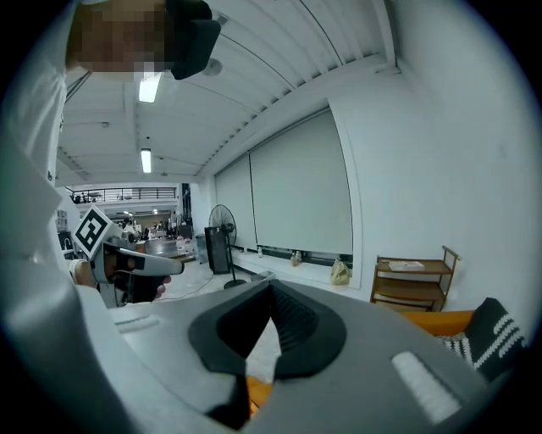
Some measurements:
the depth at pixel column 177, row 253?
350.8 cm

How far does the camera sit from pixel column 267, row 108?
175.1 cm

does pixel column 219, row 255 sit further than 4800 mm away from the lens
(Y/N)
N

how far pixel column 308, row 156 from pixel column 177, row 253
442.4 cm

